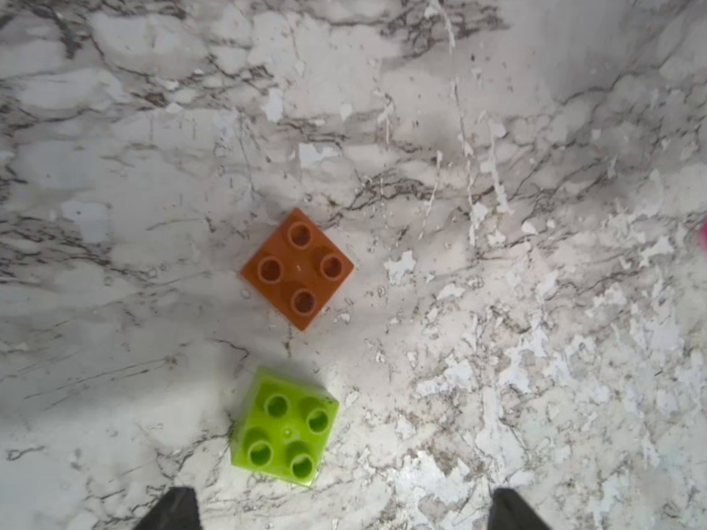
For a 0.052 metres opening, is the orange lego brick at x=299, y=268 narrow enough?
yes
